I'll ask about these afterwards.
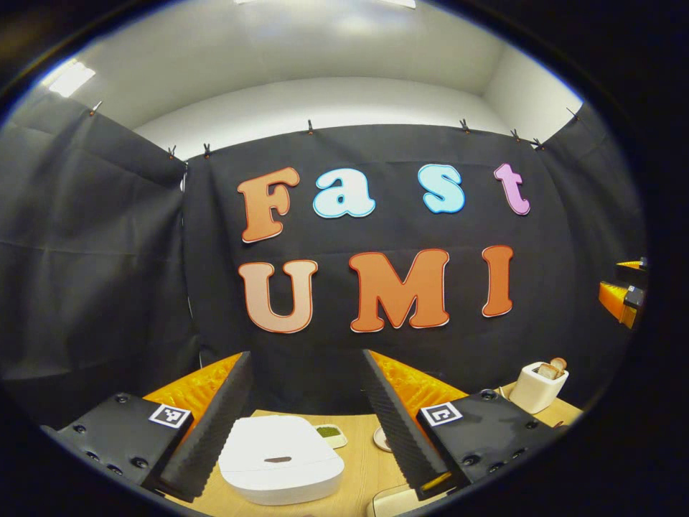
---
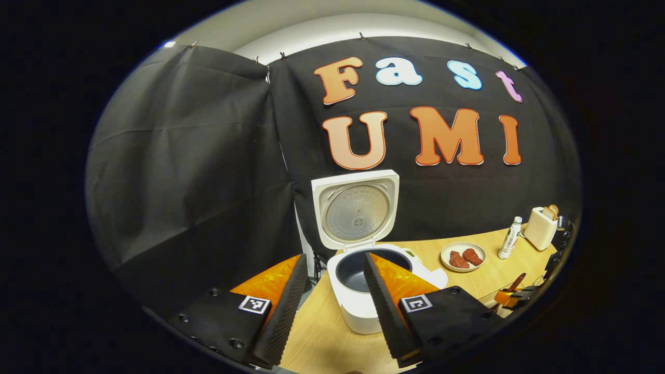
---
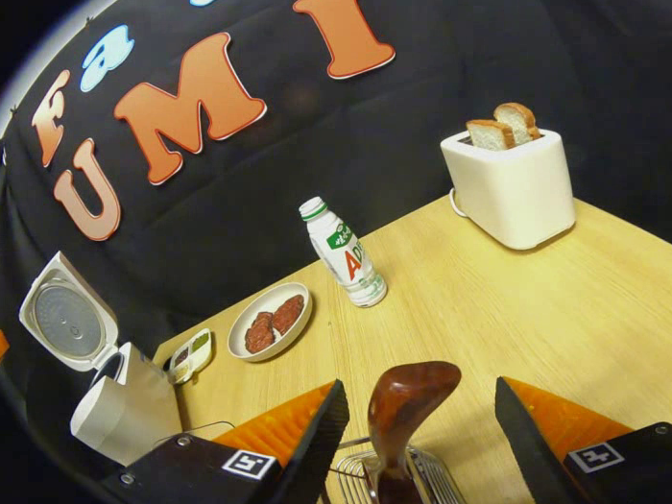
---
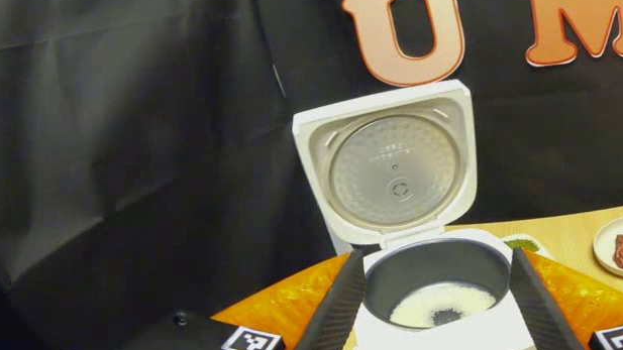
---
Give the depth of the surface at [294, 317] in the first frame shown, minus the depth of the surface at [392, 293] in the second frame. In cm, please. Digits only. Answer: 73.2
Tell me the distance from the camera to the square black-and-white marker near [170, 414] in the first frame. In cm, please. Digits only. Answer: 4.6
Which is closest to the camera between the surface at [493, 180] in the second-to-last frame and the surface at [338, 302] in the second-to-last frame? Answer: surface at [493, 180] in the second-to-last frame
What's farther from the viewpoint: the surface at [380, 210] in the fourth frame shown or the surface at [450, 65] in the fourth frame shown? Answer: surface at [450, 65] in the fourth frame shown
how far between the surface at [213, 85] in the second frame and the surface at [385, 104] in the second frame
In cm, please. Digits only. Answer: 84.4
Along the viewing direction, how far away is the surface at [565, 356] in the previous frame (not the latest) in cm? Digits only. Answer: 21.1
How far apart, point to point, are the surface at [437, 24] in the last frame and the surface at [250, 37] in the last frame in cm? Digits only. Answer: 55.7
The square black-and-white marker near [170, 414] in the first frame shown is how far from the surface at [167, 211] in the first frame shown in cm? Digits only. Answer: 109.6
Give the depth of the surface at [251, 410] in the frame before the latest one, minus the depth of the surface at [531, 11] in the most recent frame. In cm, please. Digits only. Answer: -6.9
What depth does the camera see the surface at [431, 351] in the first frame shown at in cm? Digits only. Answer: 71.9
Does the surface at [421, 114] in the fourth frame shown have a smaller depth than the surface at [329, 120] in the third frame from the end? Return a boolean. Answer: True
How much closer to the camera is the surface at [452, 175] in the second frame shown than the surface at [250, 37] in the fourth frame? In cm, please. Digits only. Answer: 29.1
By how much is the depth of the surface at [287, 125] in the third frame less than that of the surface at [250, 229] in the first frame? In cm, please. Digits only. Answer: 27.6
